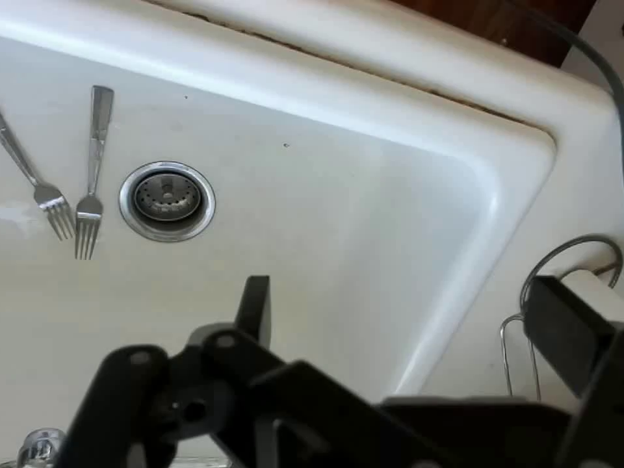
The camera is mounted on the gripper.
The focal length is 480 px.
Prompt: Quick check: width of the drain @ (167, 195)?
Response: 11.3 cm

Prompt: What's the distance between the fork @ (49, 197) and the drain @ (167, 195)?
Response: 13.0 cm

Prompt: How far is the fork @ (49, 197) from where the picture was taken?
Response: 54.4 cm

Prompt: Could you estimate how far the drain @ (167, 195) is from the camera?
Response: 59.3 cm

